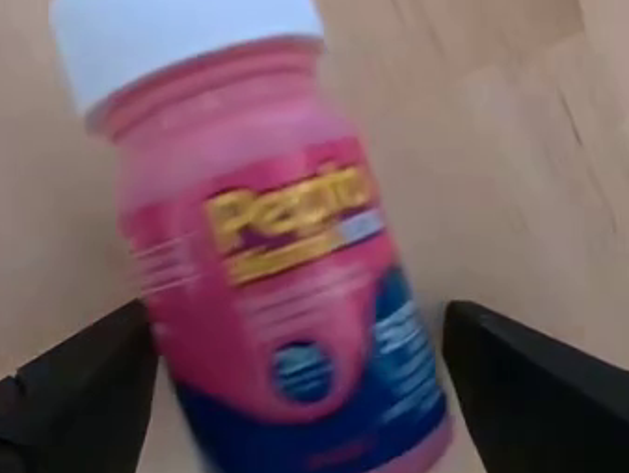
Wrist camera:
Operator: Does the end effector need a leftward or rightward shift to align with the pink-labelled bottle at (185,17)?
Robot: In the photo, the pink-labelled bottle is found to the left of the gripper.
